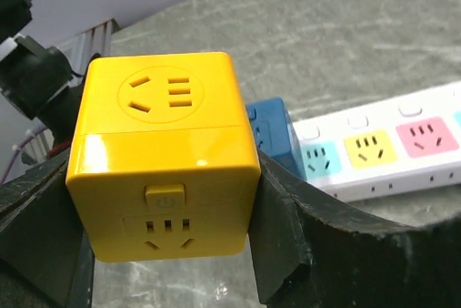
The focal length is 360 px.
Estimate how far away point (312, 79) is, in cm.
41.8
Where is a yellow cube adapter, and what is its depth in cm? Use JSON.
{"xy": [164, 170], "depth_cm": 10.4}
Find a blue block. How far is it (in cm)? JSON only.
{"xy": [275, 135], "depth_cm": 27.5}
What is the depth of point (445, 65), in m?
0.357
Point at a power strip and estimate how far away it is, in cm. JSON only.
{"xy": [400, 144], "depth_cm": 28.7}
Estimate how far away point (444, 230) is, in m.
0.037
